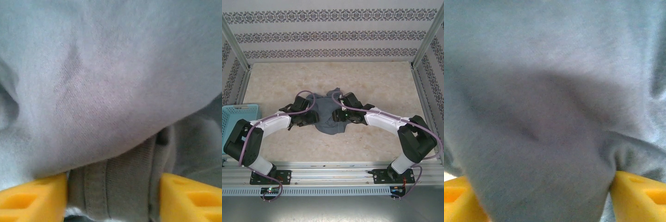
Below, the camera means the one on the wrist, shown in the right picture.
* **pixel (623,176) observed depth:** 8.3 cm
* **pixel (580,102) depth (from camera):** 8.1 cm
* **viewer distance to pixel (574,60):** 7.8 cm
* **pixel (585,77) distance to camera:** 7.9 cm
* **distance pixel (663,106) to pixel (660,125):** 1.0 cm
